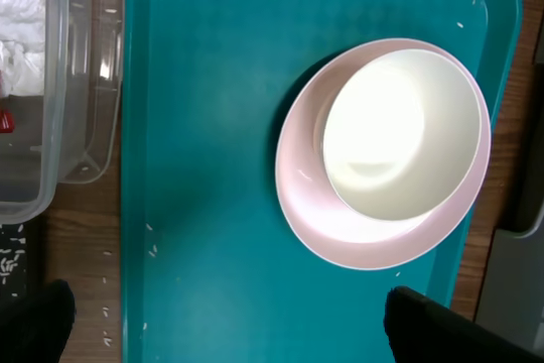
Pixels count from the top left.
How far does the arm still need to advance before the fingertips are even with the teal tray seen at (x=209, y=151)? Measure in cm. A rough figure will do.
17

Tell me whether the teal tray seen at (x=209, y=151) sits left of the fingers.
yep

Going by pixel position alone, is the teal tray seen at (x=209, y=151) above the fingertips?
yep

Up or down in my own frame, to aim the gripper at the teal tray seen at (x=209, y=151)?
down

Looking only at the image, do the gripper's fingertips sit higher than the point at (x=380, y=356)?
yep

